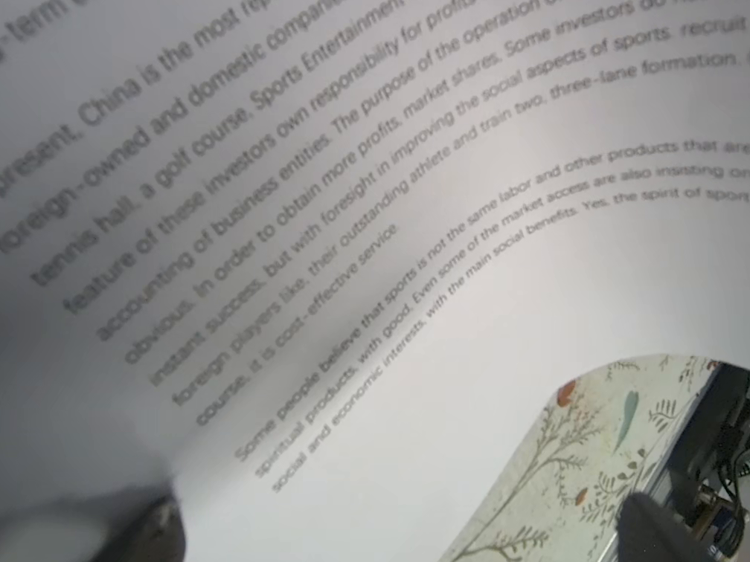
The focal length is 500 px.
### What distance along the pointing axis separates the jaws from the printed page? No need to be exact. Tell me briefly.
19 mm forward.

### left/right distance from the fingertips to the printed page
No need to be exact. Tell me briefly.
My estimate is 27 mm to the left.

